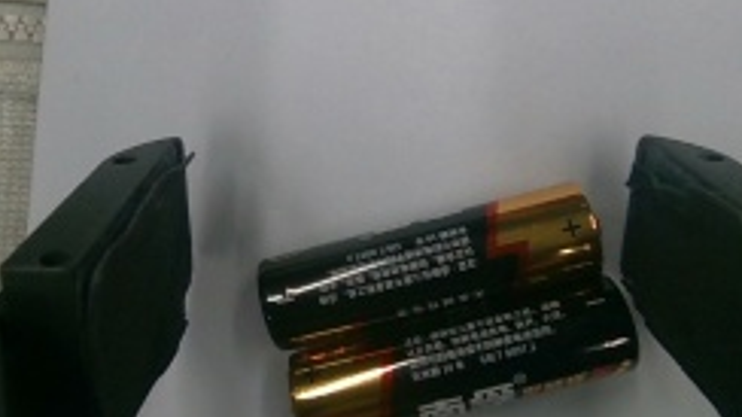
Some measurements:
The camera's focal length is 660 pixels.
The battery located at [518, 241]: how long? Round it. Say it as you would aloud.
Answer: five centimetres
